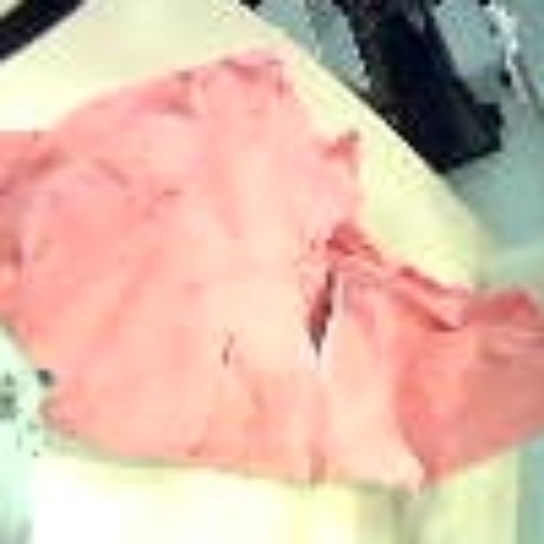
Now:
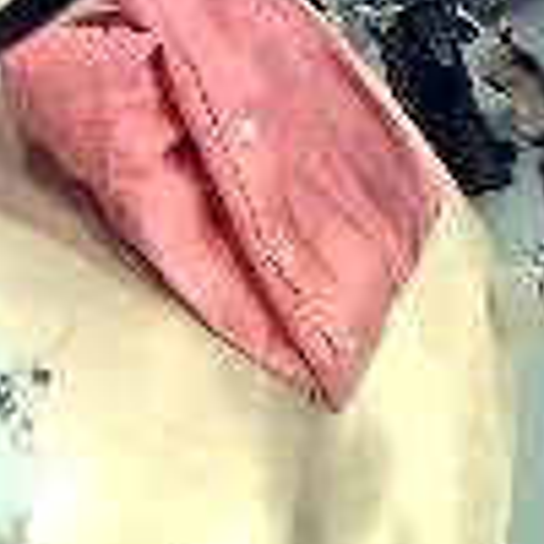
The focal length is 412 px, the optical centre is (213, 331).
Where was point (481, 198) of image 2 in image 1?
[468, 166]
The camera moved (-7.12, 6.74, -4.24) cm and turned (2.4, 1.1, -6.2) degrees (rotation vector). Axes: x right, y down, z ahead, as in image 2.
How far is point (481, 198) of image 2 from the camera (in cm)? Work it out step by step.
In image 1: (468, 166)
Lens distortion: too large to triangulate
Depth ≈ 137.7 cm
